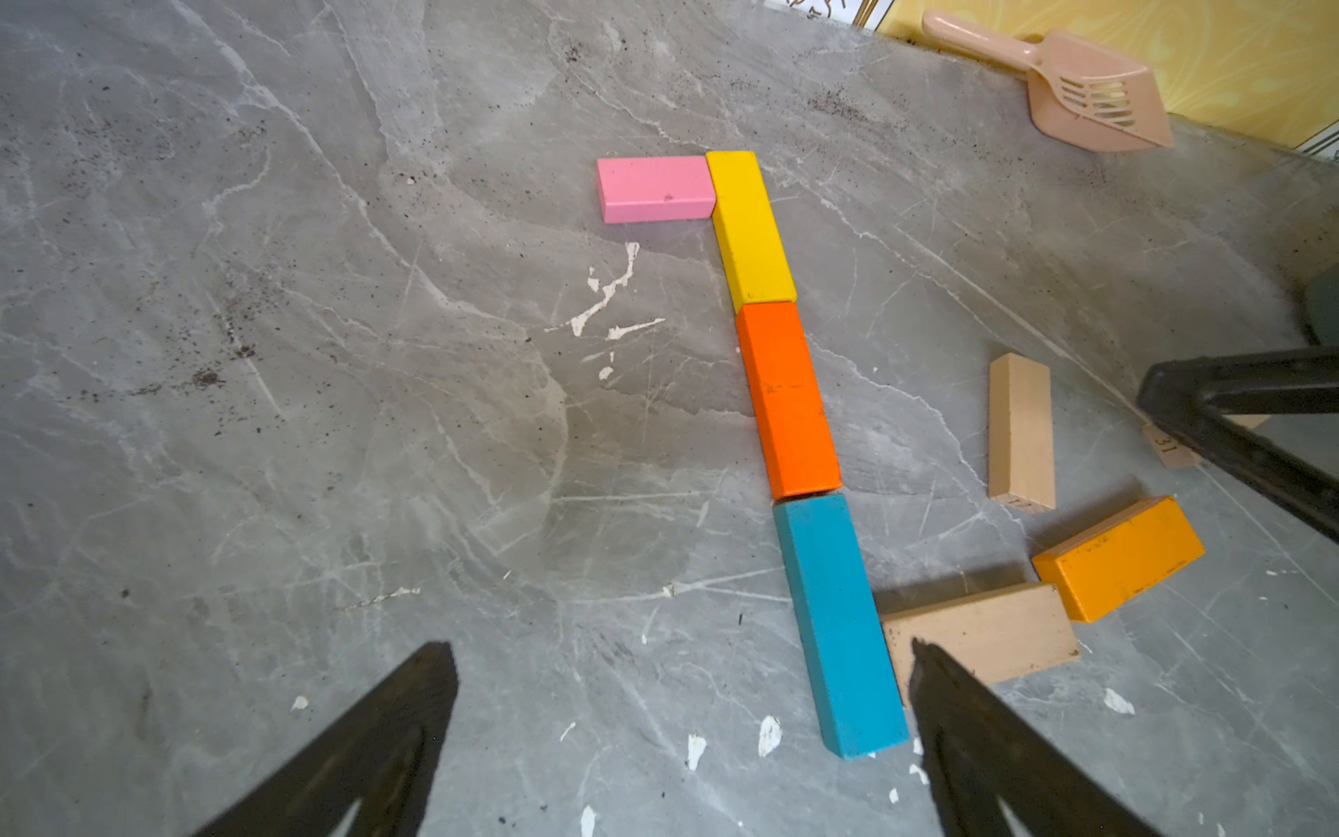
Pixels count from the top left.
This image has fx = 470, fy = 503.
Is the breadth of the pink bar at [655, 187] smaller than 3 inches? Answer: yep
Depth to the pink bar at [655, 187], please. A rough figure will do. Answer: about 10 inches
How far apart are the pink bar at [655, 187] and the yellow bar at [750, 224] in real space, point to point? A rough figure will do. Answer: about 2 inches
